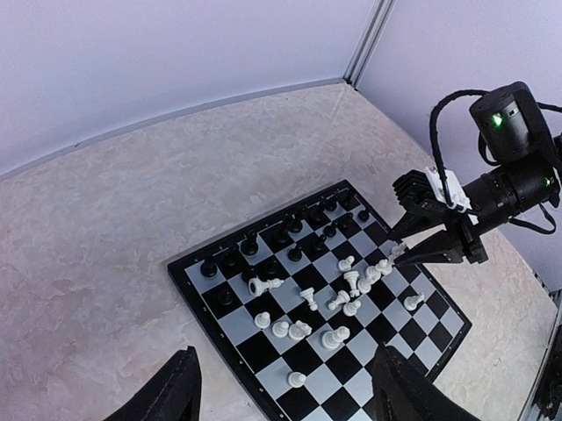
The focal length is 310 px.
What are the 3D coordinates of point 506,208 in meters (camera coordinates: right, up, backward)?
(0.229, 0.003, -0.260)

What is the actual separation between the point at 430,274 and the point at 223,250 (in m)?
0.276

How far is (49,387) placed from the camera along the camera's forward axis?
0.209m

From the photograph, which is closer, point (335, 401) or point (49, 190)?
point (335, 401)

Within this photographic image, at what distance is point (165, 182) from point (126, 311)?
0.178m

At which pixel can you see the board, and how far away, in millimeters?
(264, 355), 278 millimeters

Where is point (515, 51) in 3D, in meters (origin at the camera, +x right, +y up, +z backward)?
(0.442, 0.302, -0.413)

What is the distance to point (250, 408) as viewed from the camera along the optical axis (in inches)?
10.11

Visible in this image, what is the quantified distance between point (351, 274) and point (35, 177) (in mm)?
439

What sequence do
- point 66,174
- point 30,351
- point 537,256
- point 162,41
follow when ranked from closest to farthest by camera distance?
point 30,351 < point 66,174 < point 162,41 < point 537,256

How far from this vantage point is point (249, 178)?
429mm

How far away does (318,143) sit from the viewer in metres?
0.515

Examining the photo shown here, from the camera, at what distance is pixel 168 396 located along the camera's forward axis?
6.6 cm

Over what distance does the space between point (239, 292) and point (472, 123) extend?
57.4 cm

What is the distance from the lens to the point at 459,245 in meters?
0.274

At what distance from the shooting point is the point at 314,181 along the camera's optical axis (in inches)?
17.99

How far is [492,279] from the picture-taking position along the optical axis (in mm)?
434

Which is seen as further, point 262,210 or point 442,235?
point 262,210
